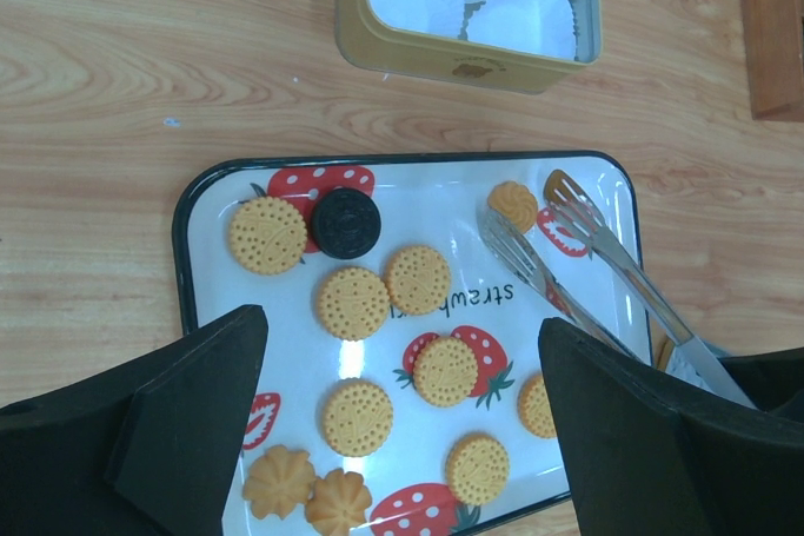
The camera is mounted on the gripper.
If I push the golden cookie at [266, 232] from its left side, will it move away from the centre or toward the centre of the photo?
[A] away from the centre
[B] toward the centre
B
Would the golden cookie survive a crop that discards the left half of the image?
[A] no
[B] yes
A
